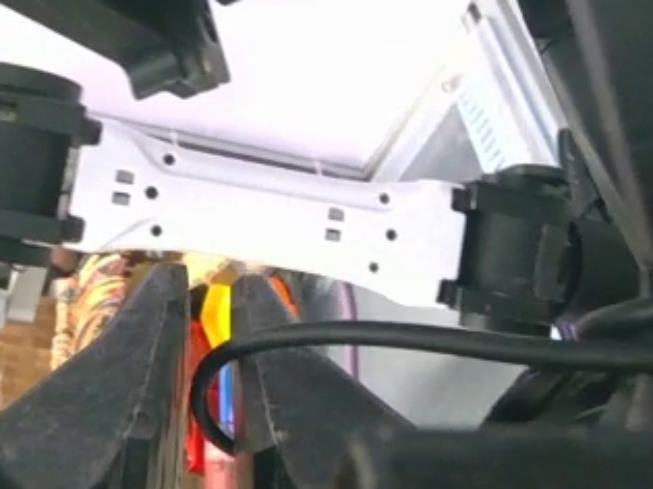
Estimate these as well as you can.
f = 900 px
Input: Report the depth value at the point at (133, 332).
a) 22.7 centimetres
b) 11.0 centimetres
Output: b
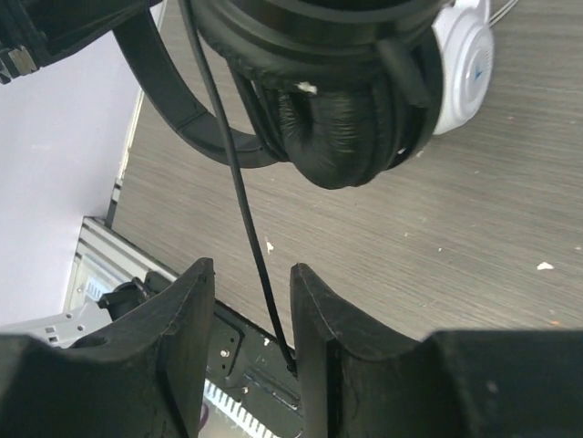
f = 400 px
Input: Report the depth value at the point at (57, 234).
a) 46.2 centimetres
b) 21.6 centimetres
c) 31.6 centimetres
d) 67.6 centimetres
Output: d
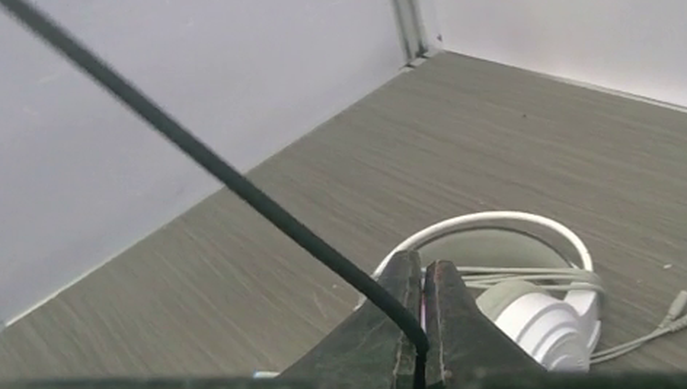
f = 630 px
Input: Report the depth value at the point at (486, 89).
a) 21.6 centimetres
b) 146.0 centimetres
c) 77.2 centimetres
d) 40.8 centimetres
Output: c
